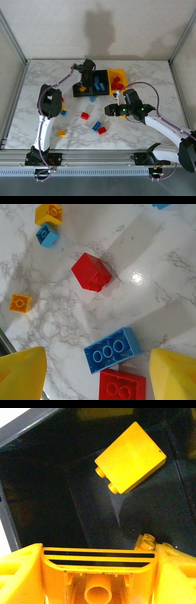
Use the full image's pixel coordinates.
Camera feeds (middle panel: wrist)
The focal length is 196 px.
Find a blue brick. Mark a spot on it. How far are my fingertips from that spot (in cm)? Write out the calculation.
Where the fingertips would meet: pixel (98, 357), depth ≈ 9.3 cm
Blue brick: pixel (112, 349), depth ≈ 21.8 cm
Ahead = object depth - fingertip depth = 21.8 - 9.3 = 12.5 cm
Right of the fingertips ≈ 1.6 cm
Down from the fingertips ≈ 3.9 cm
Straight-line distance = √(ahead² + right² + down²) = √(12.5² + 1.6² + 3.9²) = 13.2 cm
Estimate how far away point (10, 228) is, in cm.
47.8
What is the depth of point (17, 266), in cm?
42.4
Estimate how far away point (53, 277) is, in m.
0.341
